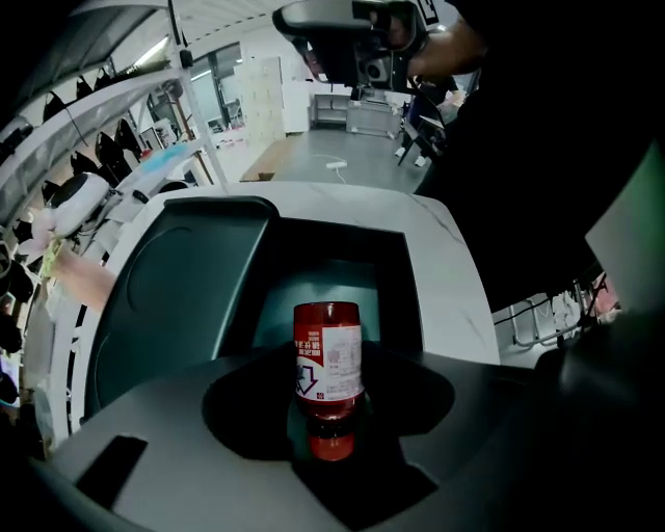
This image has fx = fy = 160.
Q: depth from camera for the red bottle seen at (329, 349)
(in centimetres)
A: 8.7 centimetres or so.
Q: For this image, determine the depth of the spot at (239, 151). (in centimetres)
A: It's 212.0 centimetres away.
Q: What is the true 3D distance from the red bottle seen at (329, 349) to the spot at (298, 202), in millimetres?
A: Looks like 215 millimetres.
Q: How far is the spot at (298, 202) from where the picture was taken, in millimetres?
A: I'd say 233 millimetres.
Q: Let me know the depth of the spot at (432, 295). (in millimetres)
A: Roughly 160 millimetres.
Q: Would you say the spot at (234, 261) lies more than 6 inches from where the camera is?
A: No.
